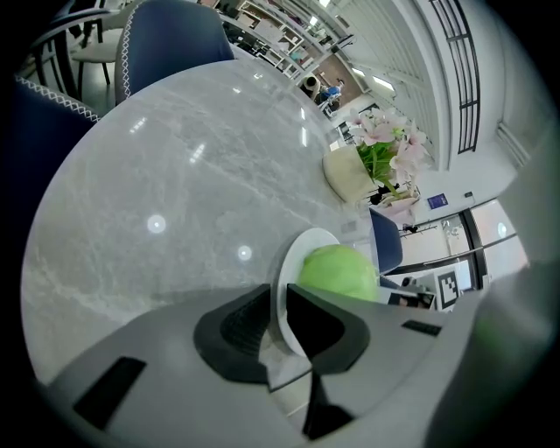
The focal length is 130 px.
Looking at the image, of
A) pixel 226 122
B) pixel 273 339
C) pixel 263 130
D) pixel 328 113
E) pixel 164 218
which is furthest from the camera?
pixel 328 113

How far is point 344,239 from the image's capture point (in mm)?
242

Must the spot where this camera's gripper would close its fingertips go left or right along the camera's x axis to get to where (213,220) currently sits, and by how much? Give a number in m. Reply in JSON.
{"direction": "left", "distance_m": 0.058}

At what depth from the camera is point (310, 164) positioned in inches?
8.96

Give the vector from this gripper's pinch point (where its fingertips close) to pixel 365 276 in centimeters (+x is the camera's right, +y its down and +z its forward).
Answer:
(7.8, 0.1, 0.2)

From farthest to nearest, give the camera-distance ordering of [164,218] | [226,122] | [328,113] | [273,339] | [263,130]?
1. [328,113]
2. [263,130]
3. [226,122]
4. [273,339]
5. [164,218]

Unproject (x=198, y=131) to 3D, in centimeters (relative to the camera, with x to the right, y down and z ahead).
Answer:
(-7.7, -8.6, 10.1)

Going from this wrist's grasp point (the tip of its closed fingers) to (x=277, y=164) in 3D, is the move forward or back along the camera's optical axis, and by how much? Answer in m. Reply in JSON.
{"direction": "forward", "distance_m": 0.054}

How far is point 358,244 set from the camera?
29.3cm

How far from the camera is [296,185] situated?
0.178 metres

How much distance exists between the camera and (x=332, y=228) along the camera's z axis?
216 millimetres

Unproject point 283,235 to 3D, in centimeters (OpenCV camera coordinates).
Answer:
(0.5, 1.5, 13.8)

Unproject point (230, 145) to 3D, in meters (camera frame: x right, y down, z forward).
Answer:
(-0.050, -0.079, 0.123)

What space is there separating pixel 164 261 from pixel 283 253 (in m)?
0.101

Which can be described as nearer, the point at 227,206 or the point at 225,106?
the point at 227,206

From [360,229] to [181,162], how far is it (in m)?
0.405

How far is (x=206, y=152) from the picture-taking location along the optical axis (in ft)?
0.338

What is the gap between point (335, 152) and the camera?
0.807 feet

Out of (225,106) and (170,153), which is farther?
(225,106)

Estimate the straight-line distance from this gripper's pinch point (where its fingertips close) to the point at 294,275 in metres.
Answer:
0.014

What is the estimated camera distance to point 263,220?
0.126 m

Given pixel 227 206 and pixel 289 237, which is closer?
pixel 227 206

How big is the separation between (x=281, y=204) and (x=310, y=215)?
0.053 meters

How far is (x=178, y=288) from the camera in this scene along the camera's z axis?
66 millimetres

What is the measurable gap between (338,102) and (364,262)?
6071mm

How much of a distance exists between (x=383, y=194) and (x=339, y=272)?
345.2cm

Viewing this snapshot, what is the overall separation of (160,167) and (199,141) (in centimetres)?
4.5
